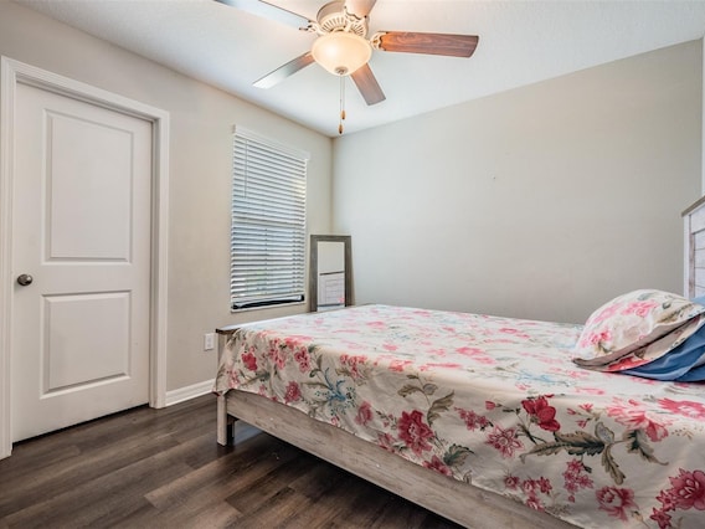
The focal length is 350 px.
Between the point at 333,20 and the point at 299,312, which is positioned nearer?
the point at 333,20

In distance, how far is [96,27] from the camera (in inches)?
79.1

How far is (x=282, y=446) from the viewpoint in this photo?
195 centimetres

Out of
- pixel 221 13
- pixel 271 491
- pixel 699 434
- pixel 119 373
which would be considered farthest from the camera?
pixel 119 373

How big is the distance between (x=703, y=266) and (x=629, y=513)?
150 cm

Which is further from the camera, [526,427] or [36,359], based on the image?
[36,359]

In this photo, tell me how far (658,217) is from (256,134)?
9.89 feet

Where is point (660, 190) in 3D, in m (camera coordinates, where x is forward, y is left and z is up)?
(2.35, -1.95, 0.47)

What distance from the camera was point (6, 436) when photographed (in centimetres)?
176

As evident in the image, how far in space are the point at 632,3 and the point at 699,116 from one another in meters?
0.86

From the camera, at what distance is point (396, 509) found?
1.48 meters

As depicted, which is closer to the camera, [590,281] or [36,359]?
[36,359]

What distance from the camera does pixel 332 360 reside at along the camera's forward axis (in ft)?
4.90

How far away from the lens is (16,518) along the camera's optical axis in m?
1.34

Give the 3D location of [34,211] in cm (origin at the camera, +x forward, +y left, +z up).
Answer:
(193, 182, 30)

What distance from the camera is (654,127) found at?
236cm

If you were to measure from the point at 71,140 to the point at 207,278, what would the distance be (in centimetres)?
123

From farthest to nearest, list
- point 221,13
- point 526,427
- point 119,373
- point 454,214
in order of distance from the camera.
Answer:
point 454,214 > point 119,373 > point 221,13 > point 526,427

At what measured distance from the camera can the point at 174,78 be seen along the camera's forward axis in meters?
2.50

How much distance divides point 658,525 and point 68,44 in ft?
10.6

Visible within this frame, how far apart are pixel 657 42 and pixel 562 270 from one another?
150 centimetres

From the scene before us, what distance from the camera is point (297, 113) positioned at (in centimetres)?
327

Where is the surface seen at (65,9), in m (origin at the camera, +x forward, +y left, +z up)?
(1.85, 1.57, 1.39)
